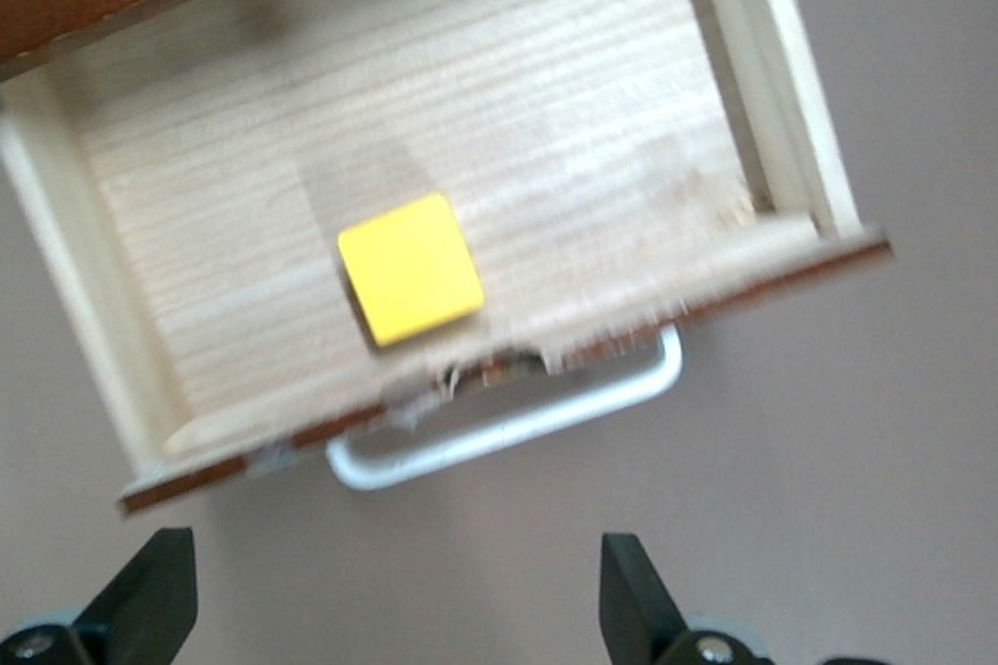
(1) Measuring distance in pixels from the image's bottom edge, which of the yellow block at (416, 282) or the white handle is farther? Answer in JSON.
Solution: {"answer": "the yellow block"}
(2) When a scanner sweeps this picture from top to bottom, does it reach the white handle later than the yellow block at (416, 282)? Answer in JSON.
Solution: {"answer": "yes"}
